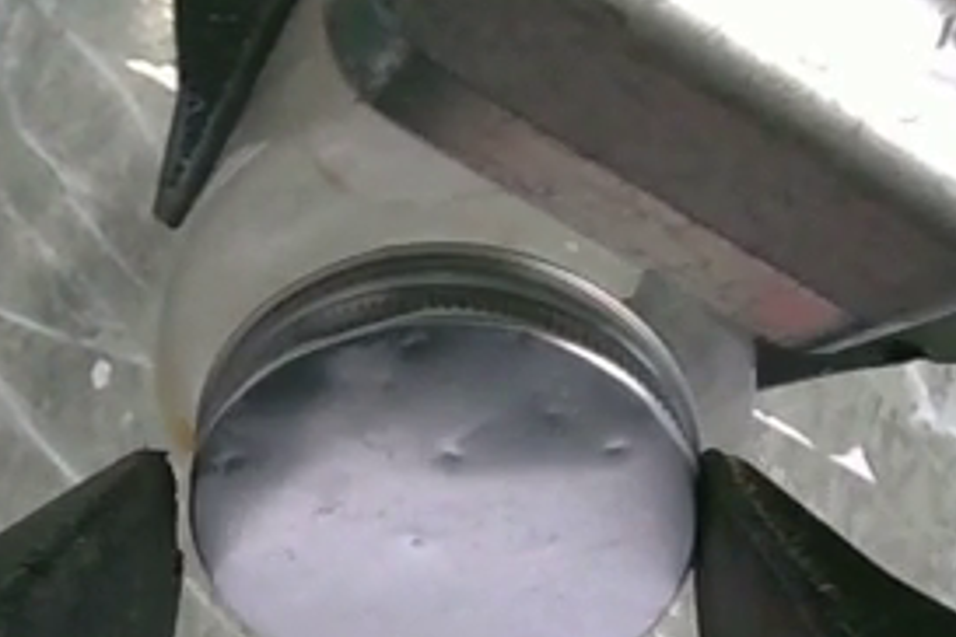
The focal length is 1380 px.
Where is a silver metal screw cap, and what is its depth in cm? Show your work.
Location: (446, 449)
Edge pixels: (194, 474), (695, 474)
Apparent size = 695 - 194 = 501 px
Real size ≈ 5.1 cm
Depth = focal length × real size / apparent size = 1380 × 5.1 / 501 = 14.0 cm
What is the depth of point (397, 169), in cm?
15.1
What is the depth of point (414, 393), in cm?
13.4
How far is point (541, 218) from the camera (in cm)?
14.9
